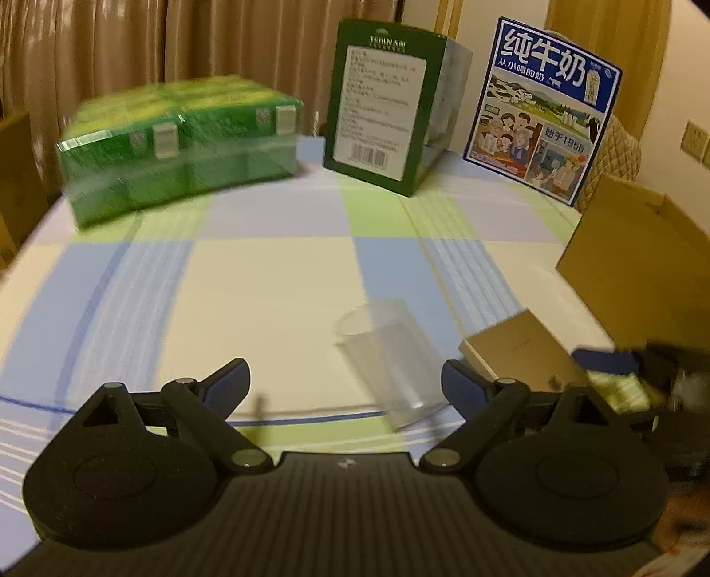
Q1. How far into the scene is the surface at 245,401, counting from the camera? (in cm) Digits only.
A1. 17.7

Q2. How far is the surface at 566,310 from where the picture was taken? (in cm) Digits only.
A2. 27.9

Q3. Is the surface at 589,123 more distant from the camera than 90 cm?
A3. No.

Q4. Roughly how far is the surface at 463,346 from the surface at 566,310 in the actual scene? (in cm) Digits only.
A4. 17.1

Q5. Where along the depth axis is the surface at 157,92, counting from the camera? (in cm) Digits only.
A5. 33.1

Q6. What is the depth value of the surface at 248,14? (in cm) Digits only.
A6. 89.2

